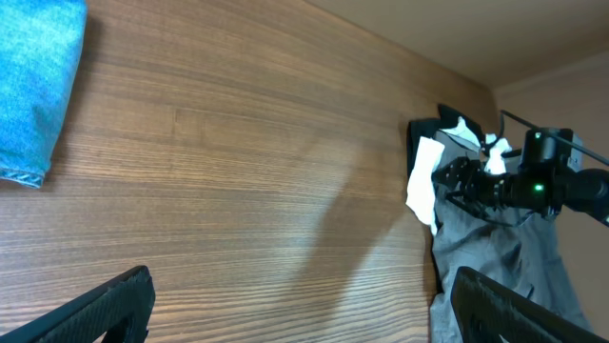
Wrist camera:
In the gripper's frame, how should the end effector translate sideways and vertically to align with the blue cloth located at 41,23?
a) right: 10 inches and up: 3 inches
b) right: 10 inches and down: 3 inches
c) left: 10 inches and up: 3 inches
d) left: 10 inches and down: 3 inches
c
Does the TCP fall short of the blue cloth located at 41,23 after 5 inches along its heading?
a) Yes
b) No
a
